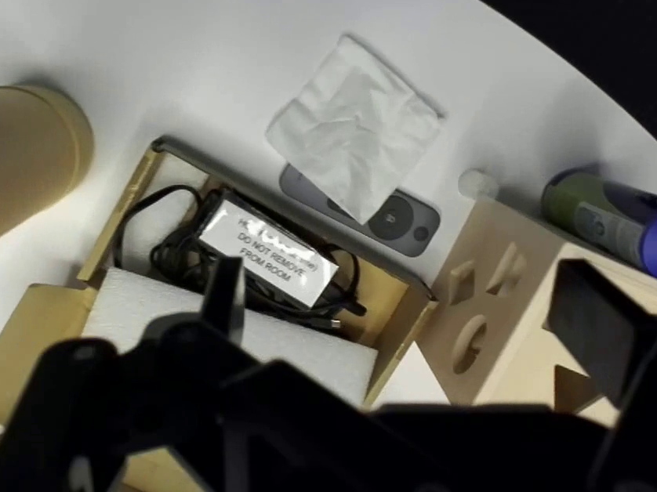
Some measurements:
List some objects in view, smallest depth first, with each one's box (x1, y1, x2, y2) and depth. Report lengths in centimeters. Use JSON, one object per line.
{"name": "white foam block", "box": [82, 269, 376, 407], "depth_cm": 44.0}
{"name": "black power adapter", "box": [111, 185, 367, 331], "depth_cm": 44.5}
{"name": "white tissue", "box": [267, 35, 441, 223], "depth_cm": 45.8}
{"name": "white foam block", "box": [122, 154, 208, 274], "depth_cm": 46.4}
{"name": "gray remote control", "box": [280, 165, 440, 257], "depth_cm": 48.7}

